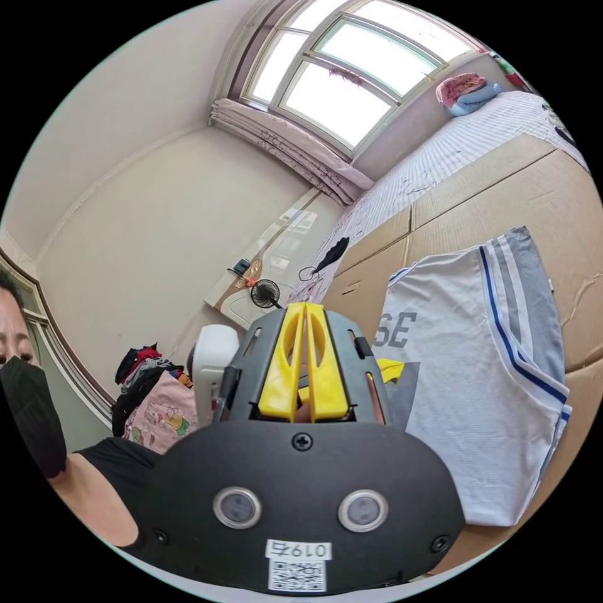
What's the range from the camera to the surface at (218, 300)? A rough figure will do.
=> Depth: 169cm.
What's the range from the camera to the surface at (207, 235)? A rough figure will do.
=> Depth: 189cm.
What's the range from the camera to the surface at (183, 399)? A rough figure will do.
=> Depth: 102cm.
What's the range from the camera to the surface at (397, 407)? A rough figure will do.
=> Depth: 29cm.
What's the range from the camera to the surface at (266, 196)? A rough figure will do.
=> Depth: 234cm.
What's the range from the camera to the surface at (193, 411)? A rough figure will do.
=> Depth: 100cm.
